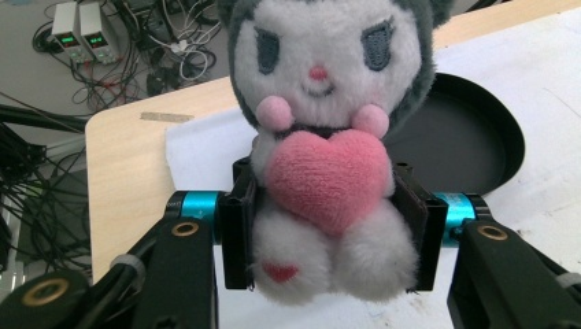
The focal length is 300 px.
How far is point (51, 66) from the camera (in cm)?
132.4
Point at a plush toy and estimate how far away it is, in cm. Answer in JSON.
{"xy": [332, 65], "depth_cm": 6.3}
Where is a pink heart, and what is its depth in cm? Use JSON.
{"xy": [328, 174], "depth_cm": 5.6}
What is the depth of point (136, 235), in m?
0.298
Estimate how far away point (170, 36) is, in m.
1.329
